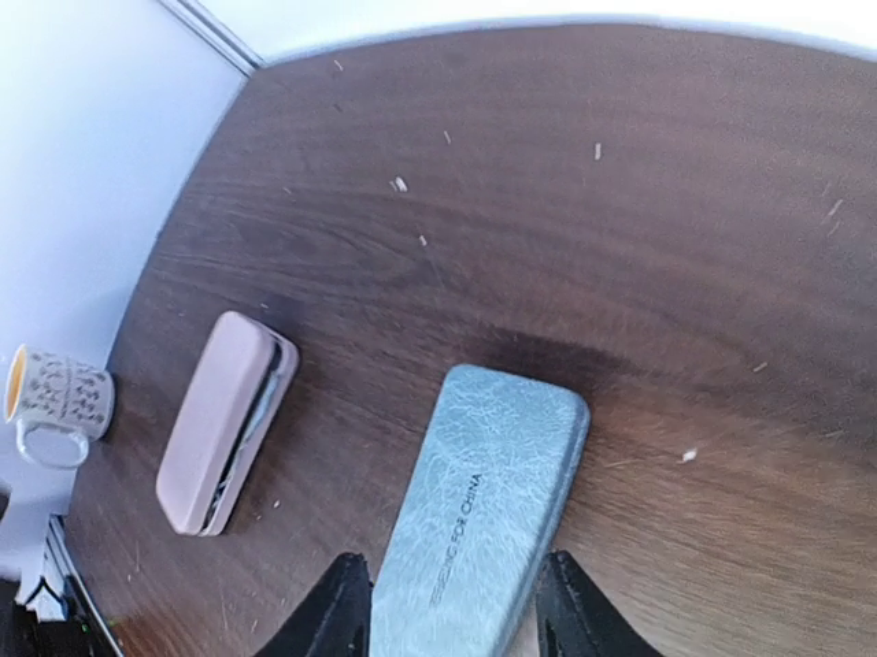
The teal case at pixel (x=500, y=452), relative to the gripper: left side or right side? Tell me briefly. Answer: Right, judging by the image.
What's the distance from the claw tips to the pink case at pixel (x=248, y=363)? Tell me briefly. Answer: Close to 23.1 centimeters.
Looking down the gripper's axis, how far ahead of the tips is the teal case at pixel (x=500, y=452)? Tell me briefly. Answer: Approximately 9.5 centimeters.
